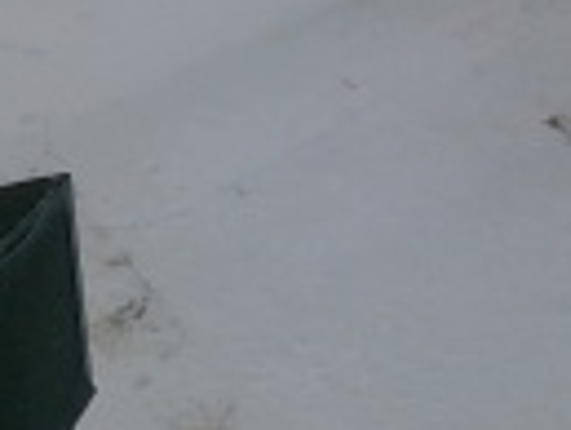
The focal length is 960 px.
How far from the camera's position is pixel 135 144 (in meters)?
0.256

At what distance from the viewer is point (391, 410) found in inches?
7.25

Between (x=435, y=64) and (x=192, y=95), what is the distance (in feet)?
0.227

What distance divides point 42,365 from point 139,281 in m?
0.122

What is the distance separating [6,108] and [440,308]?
5.47 inches

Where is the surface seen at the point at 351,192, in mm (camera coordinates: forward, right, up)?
(233, 16, 5)

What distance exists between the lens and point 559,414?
0.180 meters

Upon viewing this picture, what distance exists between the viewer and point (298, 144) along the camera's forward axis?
9.84 inches

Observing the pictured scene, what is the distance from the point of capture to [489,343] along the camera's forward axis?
7.66 inches

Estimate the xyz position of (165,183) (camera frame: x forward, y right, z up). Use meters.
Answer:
(0.242, -0.029, 0.008)

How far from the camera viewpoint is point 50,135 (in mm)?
261

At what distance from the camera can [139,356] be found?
200 millimetres

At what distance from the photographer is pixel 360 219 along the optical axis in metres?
0.226

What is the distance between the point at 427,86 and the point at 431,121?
17mm

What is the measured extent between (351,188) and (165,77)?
2.88 inches

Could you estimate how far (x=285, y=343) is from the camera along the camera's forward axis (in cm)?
19.9

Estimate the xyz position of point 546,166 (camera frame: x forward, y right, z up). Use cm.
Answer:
(23.5, 6.5, 1.2)
